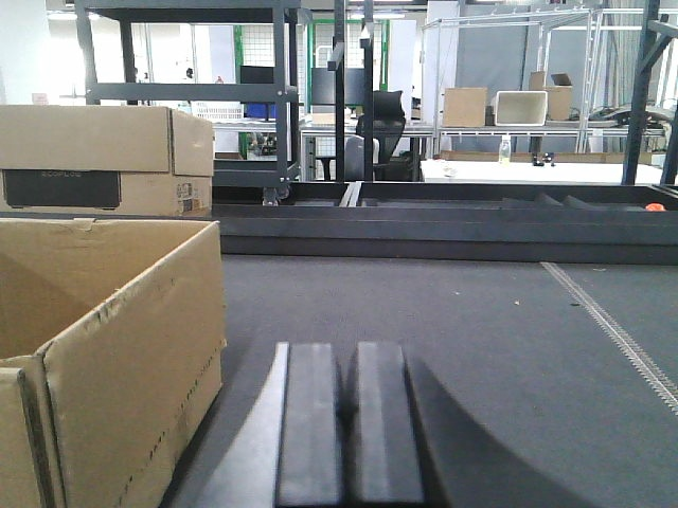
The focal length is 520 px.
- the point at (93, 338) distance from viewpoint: 12.5 inches
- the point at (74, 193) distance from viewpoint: 42.6 inches
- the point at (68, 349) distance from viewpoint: 11.5 inches
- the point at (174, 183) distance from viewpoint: 42.9 inches
